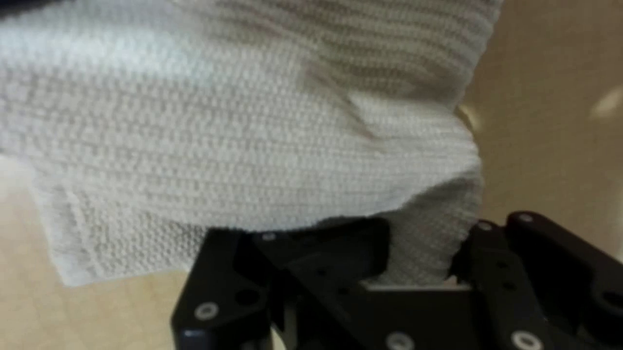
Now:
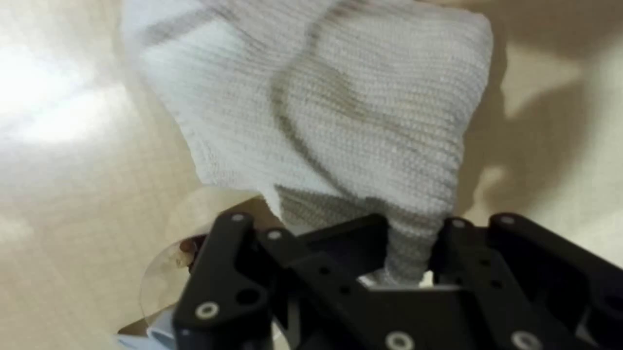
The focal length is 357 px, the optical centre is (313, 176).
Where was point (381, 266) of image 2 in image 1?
moved
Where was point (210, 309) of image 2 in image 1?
on the gripper
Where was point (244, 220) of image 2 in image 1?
moved
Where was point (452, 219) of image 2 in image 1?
on the gripper
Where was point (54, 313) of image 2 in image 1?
out of view
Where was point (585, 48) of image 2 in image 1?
out of view
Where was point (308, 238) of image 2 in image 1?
on the gripper
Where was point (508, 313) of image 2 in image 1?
on the gripper
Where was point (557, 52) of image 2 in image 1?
out of view
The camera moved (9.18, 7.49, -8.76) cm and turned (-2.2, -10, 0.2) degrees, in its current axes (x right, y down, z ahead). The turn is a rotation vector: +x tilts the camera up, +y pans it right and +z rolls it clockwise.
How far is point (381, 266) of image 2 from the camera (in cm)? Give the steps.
Same point in image 1: it moved, so can't triangulate
Depth by eye ≈ 15.0 cm
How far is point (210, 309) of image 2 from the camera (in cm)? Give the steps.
Same point in image 1: it moves with the camera, so can't triangulate
Depth by eye ≈ 8.6 cm
